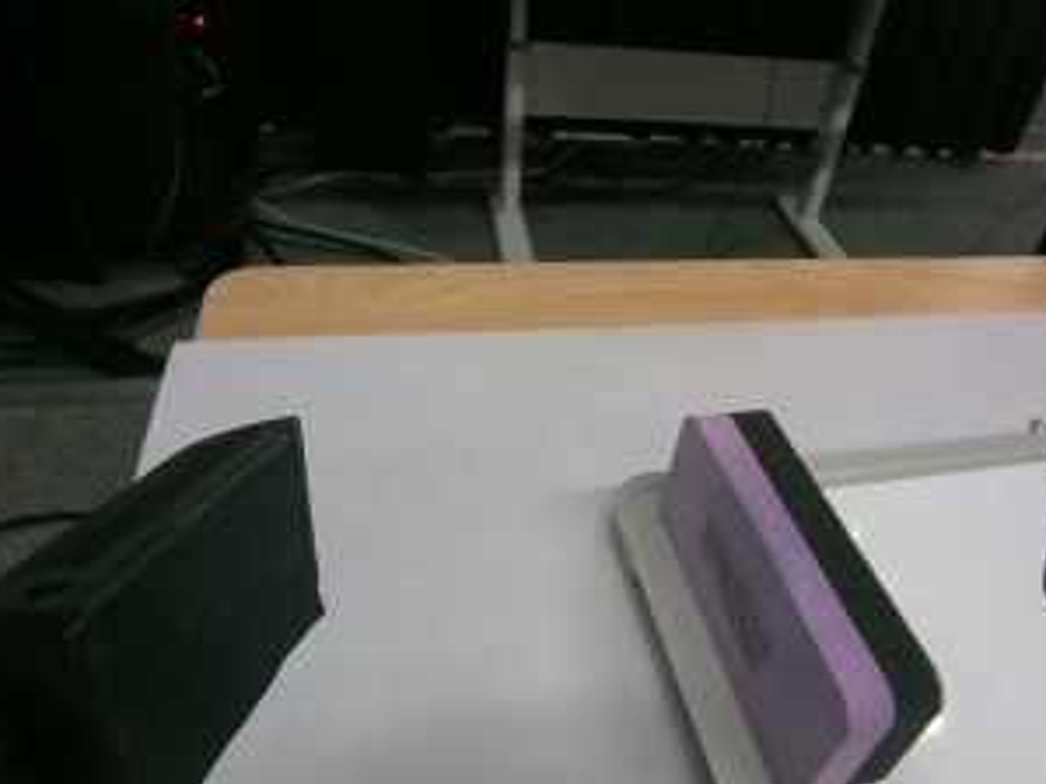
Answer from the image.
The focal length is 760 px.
Give me the depth of the purple rectangular foam whiteboard eraser at pixel <834, 677>.
=> Somewhere near 17.4 cm.
Measure longest side of the purple rectangular foam whiteboard eraser at pixel <834, 677>.
=> I'd put the purple rectangular foam whiteboard eraser at pixel <834, 677> at 10.8 cm.
